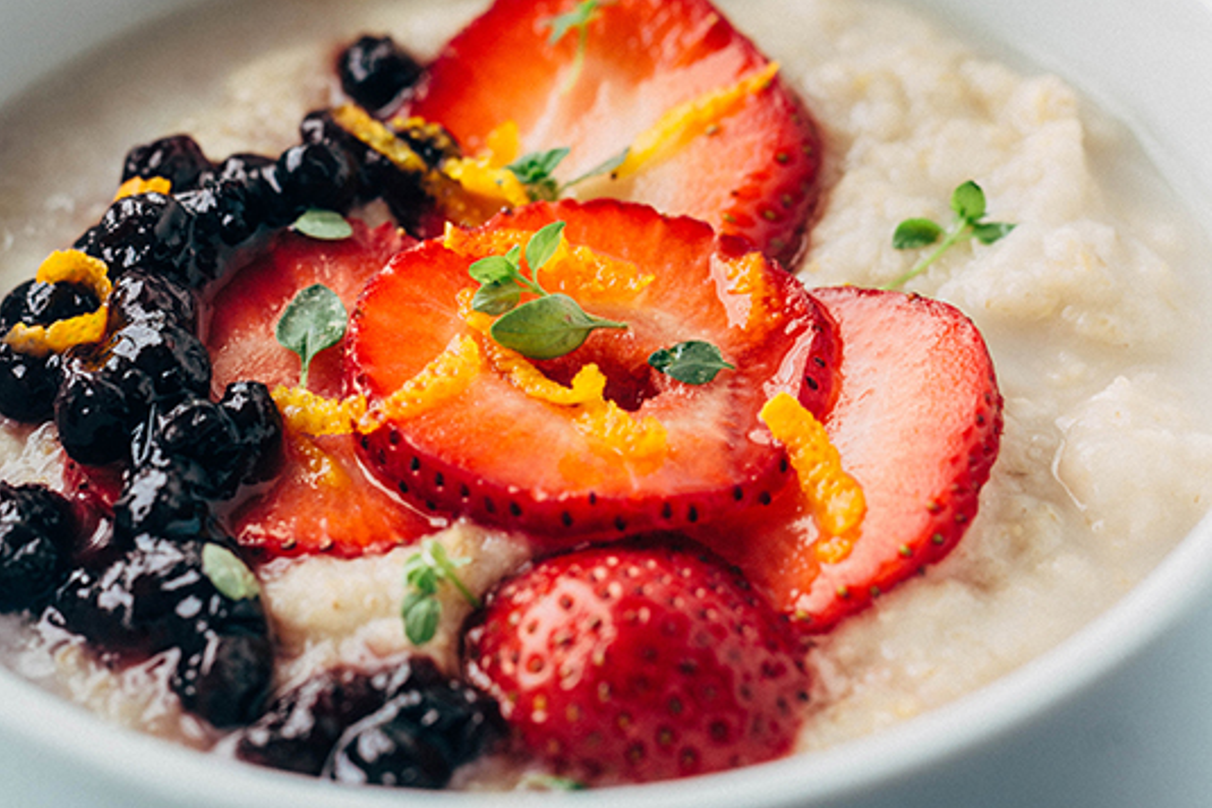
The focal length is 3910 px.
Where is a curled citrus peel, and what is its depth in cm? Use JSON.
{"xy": [818, 476], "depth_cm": 30.5}
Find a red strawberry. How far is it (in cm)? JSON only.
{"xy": [642, 410], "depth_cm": 31.3}
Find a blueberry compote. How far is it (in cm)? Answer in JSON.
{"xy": [186, 453], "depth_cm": 30.4}
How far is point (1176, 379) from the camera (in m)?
0.321
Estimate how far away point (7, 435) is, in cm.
31.7
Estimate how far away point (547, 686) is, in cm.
28.7
